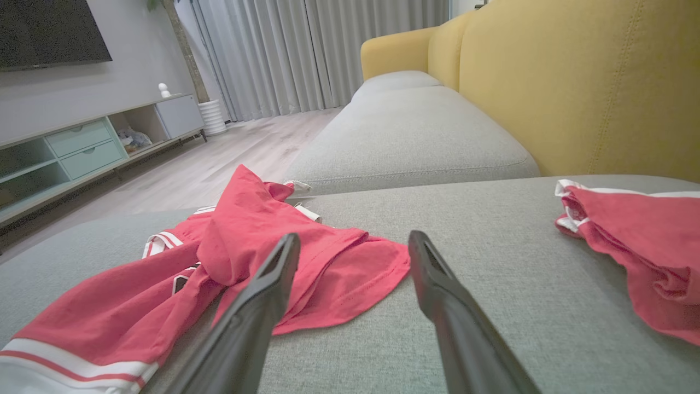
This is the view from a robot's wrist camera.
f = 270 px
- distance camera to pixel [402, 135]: 63 cm
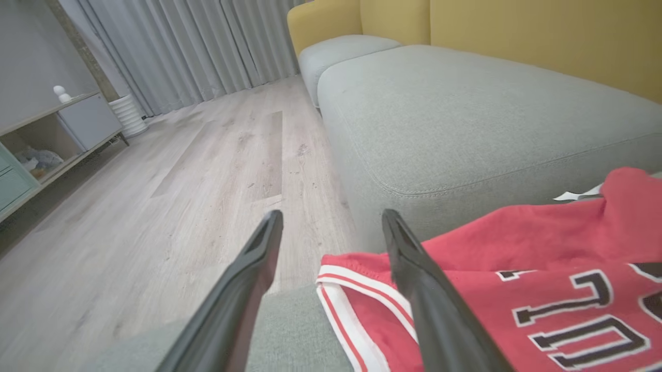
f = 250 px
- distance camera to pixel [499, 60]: 71 cm
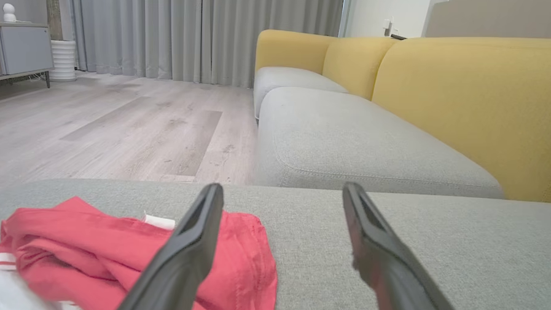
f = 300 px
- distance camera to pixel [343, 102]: 125 cm
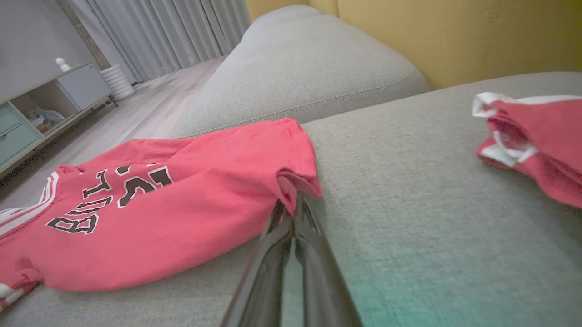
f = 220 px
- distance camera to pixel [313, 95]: 42 cm
